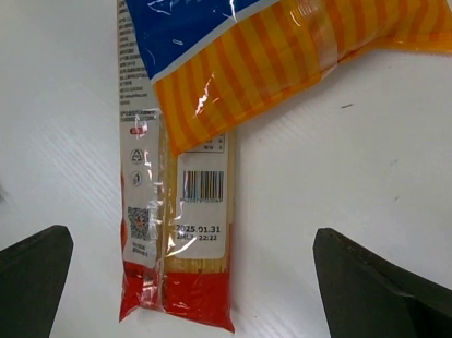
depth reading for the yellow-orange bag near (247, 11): 23 cm
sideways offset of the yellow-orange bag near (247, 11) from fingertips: right 3 cm
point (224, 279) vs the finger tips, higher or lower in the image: lower
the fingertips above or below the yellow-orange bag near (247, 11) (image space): below
